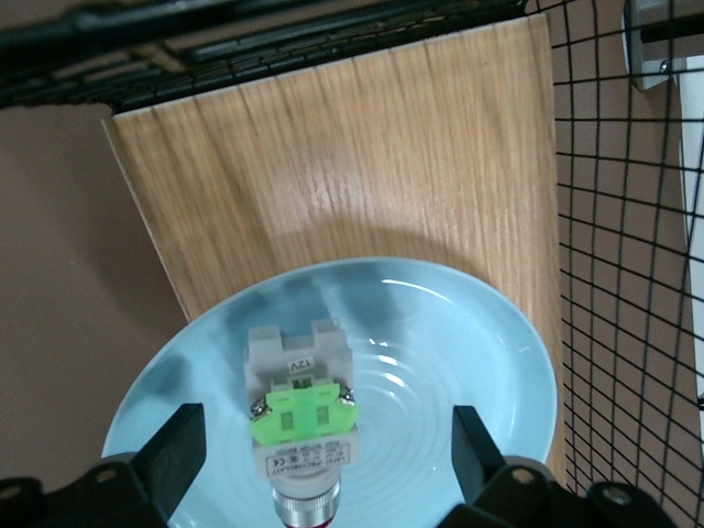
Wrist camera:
**Relative to the camera, is the red button near (300, 424) farther off than pixel (558, 39)? True or false?**
False

**Camera-to-pixel (234, 105) range (meters)? Answer in a sentence.**
It's about 0.135 m away.

**what depth is pixel (149, 299) at
I need it in meters. Tell me briefly.**
Approximately 0.306 m.

